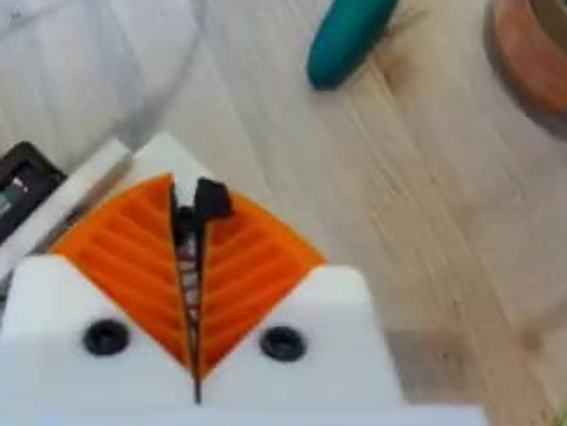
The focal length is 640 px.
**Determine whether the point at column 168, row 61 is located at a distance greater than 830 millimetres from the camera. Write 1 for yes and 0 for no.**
0

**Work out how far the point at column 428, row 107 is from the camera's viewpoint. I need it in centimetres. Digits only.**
40.0

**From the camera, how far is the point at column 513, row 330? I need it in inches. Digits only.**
15.1

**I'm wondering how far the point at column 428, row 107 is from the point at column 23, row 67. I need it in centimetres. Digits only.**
25.5

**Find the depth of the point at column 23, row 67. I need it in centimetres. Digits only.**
38.8

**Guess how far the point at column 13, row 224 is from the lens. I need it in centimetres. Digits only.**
18.0

